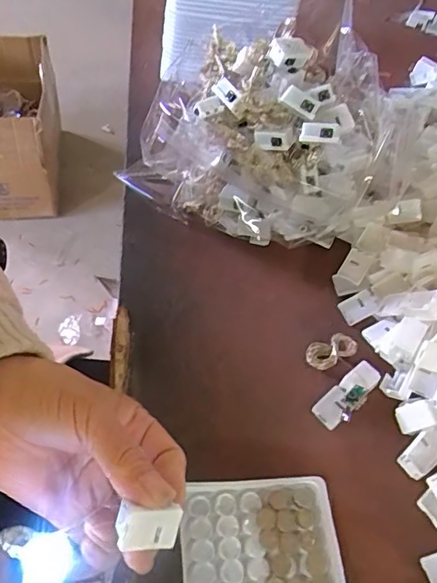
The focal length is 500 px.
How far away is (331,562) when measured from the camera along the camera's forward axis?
31.2cm

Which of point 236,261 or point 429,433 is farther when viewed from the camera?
point 236,261

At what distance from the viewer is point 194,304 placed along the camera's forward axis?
399 mm

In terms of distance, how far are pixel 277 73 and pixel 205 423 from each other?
0.26 metres

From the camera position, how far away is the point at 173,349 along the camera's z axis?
0.38 m

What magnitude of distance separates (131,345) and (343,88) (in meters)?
0.28

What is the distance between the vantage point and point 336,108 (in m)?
0.35

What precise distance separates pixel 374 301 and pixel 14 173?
1.01 metres

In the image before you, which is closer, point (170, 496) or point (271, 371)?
point (170, 496)

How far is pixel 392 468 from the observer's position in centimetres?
35.0

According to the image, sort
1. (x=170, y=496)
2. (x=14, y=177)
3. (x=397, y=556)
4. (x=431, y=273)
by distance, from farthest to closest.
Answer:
1. (x=14, y=177)
2. (x=431, y=273)
3. (x=397, y=556)
4. (x=170, y=496)

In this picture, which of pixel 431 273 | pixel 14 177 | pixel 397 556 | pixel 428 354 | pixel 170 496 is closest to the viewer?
pixel 170 496

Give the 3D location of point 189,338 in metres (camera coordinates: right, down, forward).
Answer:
(-0.022, 0.035, 0.385)

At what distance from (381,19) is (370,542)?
653 millimetres

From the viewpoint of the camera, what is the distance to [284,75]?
0.36 m

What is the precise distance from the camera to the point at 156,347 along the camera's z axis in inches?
14.86

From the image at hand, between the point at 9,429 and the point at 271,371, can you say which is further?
the point at 271,371

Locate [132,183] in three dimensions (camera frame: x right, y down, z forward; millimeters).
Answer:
(-80, -100, 455)

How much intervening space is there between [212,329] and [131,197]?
14.7 cm

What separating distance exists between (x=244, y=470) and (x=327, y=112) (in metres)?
0.25

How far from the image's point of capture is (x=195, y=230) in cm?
44.3

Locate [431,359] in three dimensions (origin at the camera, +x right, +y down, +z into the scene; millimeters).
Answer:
(147, 46, 358)

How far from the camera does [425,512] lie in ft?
1.07
